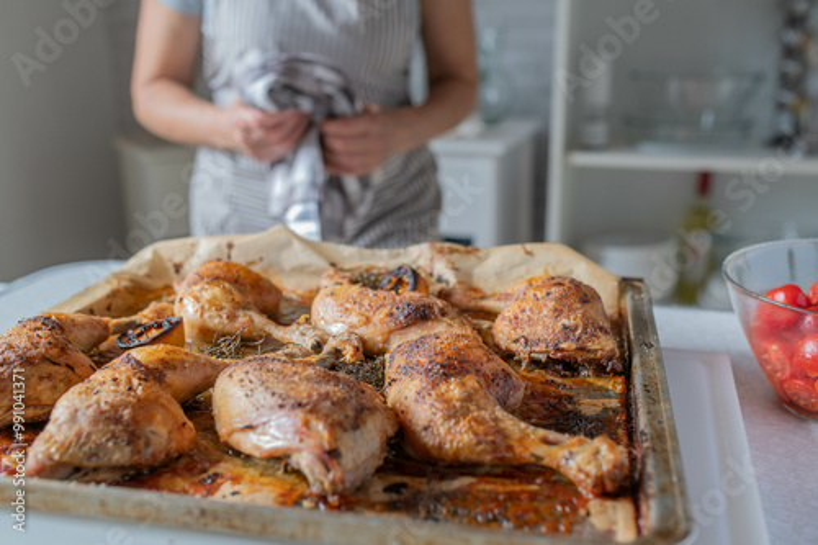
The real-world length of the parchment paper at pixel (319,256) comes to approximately 386 millimeters.
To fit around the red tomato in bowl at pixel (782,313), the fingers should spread 29 millimeters.
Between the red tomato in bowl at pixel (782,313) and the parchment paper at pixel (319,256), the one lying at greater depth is the parchment paper.
